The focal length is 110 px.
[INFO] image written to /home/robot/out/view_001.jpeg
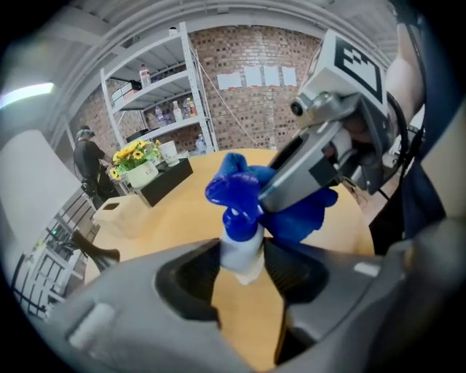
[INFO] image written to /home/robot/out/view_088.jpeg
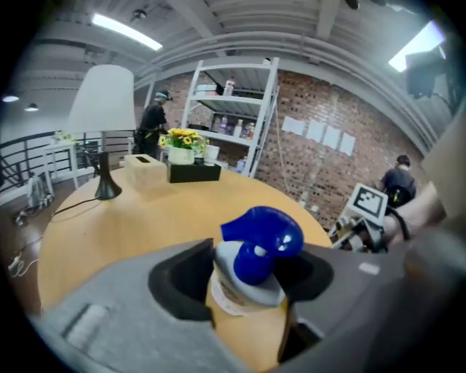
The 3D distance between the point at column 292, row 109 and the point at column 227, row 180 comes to 147 cm.
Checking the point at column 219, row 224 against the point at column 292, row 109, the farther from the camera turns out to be the point at column 292, row 109.
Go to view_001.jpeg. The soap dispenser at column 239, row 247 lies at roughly 9 cm from the camera.
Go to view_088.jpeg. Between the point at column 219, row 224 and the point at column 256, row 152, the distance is 144 cm.
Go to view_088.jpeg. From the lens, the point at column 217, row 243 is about 23 cm away.
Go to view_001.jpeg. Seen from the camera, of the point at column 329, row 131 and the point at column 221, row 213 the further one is the point at column 221, row 213.
